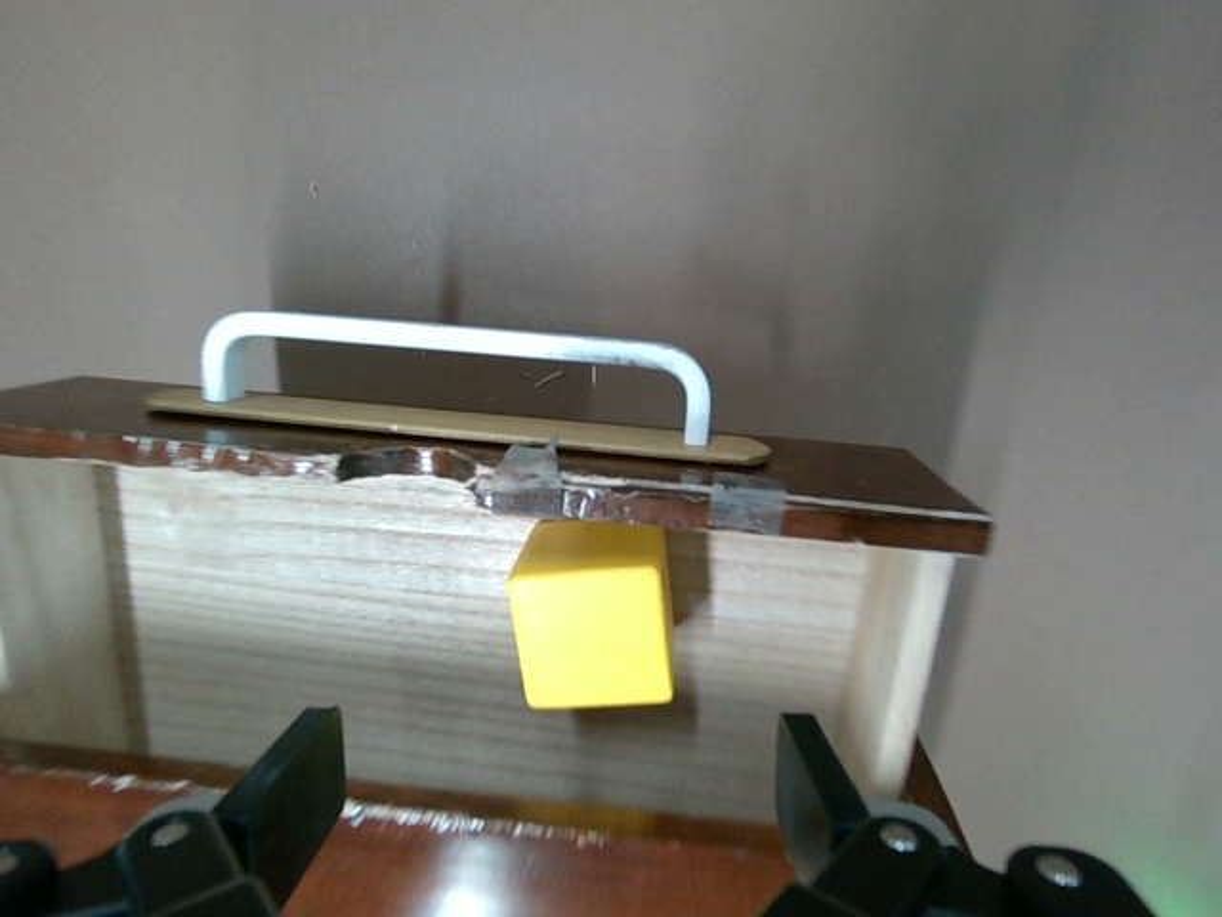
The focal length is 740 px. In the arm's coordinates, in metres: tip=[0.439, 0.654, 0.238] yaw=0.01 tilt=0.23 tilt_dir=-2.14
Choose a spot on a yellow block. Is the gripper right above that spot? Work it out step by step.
Yellow block: pixel (587, 581)
Where the gripper would land: (607, 579)
Gap right in the image ≈ -0.007 m
Gap up in the image ≈ -0.001 m
Image right, in the arm's axes = (cos(yaw), sin(yaw)) = (cos(0.01), sin(0.01)) = (1.000, 0.010)
Image up, in the arm's axes = (-sin(yaw), cos(yaw)) = (-0.010, 1.000)
Move = gap right * image right + gap up * image up = -0.007 * (1.000, 0.010) + (-0.001) * (-0.010, 1.000) = (-0.007, -0.001) m
Target = tip + move = (0.439, 0.654) + (-0.007, -0.001) = (0.432, 0.653) m
Length of the move = sqrt((-0.007)^2 + (-0.001)^2) = 0.007 m
Lined up (within 0.02 m)? 0.007 < 0.02, so yes
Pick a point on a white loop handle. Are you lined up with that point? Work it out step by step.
White loop handle: pixel (222, 358)
Where the gripper would land: (607, 579)
Gap right in the image ≈ -0.129 m
Gap up in the image ≈ 0.068 m
Image right, in the arm's axes = (cos(yaw), sin(yaw)) = (cos(0.01), sin(0.01)) = (1.000, 0.010)
Image up, in the arm's axes = (-sin(yaw), cos(yaw)) = (-0.010, 1.000)
Move = gap right * image right + gap up * image up = -0.129 * (1.000, 0.010) + 0.068 * (-0.010, 1.000) = (-0.130, 0.067) m
Target = tip + move = (0.439, 0.654) + (-0.130, 0.067) = (0.309, 0.721) m
Length of the move = sqrt((-0.130)^2 + 0.067^2) = 0.146 m
Lined up (within 0.02 m)? 0.146 >= 0.02, so no
